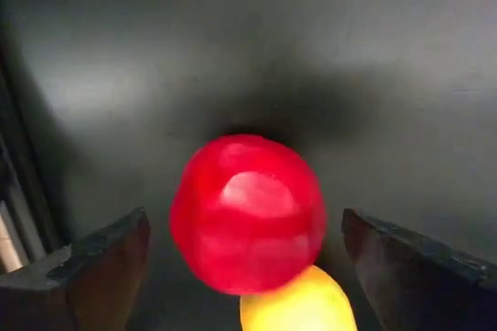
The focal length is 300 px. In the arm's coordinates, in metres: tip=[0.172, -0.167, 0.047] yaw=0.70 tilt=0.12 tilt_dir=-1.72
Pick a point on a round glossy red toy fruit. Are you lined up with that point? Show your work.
Round glossy red toy fruit: pixel (249, 219)
Spot straight below the gripper: (248, 220)
Gap right in the picture ≈ 0.000 m
Gap up in the picture ≈ 0.000 m
Picture right, in the arm's axes = (cos(yaw), sin(yaw)) = (cos(0.70), sin(0.70)) = (0.765, 0.644)
Picture up, in the arm's axes = (-sin(yaw), cos(yaw)) = (-0.644, 0.765)
Move = gap right * picture right + gap up * picture up = 0.000 * (0.765, 0.644) + 0.000 * (-0.644, 0.765) = (0.000, 0.000) m
Target = tip + move = (0.172, -0.167) + (0.000, 0.000) = (0.172, -0.167) m
Length of the move = sqrt(0.000^2 + 0.000^2) = 0.000 m
Lined up (within 0.02 m)? 0.000 < 0.02, so yes
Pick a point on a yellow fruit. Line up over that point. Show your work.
Yellow fruit: pixel (306, 306)
Spot straight below the gripper: (248, 220)
Gap right in the picture ≈ 0.029 m
Gap up in the picture ≈ -0.054 m
Picture right, in the arm's axes = (cos(yaw), sin(yaw)) = (cos(0.70), sin(0.70)) = (0.765, 0.644)
Picture up, in the arm's axes = (-sin(yaw), cos(yaw)) = (-0.644, 0.765)
Move = gap right * picture right + gap up * picture up = 0.029 * (0.765, 0.644) + (-0.054) * (-0.644, 0.765) = (0.057, -0.023) m
Target = tip + move = (0.172, -0.167) + (0.057, -0.023) = (0.229, -0.190) m
Length of the move = sqrt(0.057^2 + (-0.023)^2) = 0.061 m
Lined up before the move (within 0.02 m)? 0.061 >= 0.02, so no
